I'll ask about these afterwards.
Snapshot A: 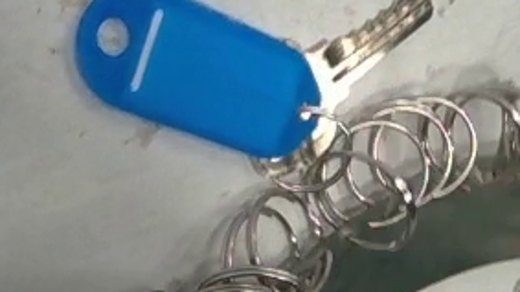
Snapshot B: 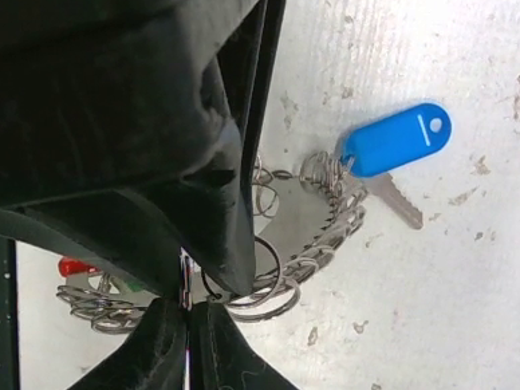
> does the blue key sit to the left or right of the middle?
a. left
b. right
b
